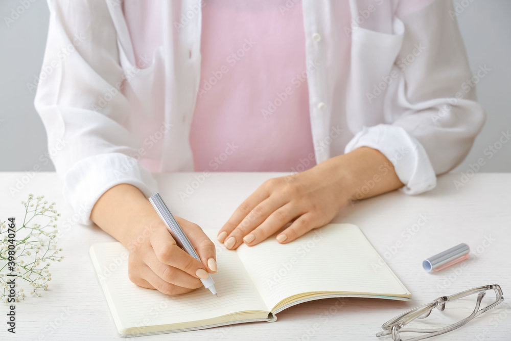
Identify whichever of point (191, 38) and the white pen lies farther from the camera. Tell me briefly. Answer: Point (191, 38), by depth.
Estimate how far from the lens the open notebook is. Answer in a sentence. Answer: Its depth is about 0.635 m.
What depth would a depth sensor at the camera report for the pen cap? Tell me briefly. Answer: 0.680 m.
The pen cap at (446, 258) is how far from the open notebook at (251, 282)? Tell me briefly. Answer: Around 0.205 m, point to point.
So how far away from us is point (317, 1) in this picture? Tell me briefly. Answer: Around 0.904 m.
